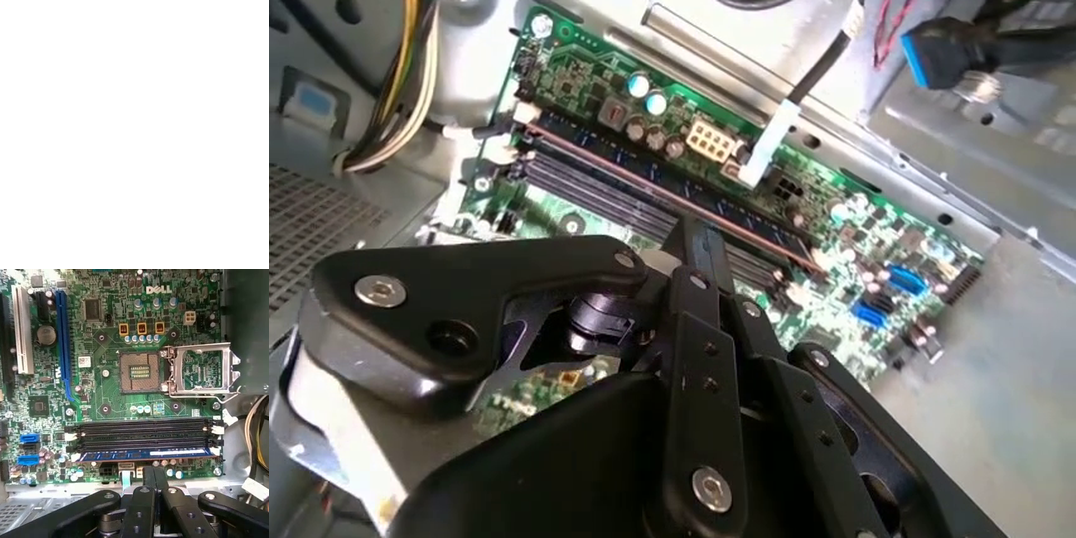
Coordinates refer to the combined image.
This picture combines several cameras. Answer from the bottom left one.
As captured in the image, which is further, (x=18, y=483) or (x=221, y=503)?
(x=18, y=483)

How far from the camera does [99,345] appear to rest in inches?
9.17

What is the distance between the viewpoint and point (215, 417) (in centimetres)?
23.3

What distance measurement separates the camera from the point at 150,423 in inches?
9.16

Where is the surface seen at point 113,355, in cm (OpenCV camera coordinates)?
(-2.2, -5.0, 23.3)

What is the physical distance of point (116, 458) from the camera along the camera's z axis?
0.716 feet

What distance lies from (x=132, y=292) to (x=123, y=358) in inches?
2.70

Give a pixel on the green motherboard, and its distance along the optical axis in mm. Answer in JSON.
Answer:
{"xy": [98, 389], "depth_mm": 236}

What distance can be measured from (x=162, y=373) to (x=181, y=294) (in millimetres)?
82

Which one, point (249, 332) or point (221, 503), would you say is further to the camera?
point (249, 332)

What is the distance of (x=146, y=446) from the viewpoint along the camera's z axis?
0.766ft

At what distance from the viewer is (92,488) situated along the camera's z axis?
25.4 centimetres

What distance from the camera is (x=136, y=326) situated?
0.23m

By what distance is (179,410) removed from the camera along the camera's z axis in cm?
23.5

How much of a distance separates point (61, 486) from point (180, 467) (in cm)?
13.9

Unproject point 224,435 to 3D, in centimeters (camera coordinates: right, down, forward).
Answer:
(10.1, 3.6, 24.5)

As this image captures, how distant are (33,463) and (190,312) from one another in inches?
8.88

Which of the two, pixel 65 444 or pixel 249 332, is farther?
pixel 65 444

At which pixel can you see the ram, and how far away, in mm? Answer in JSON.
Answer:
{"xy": [146, 453], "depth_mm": 222}
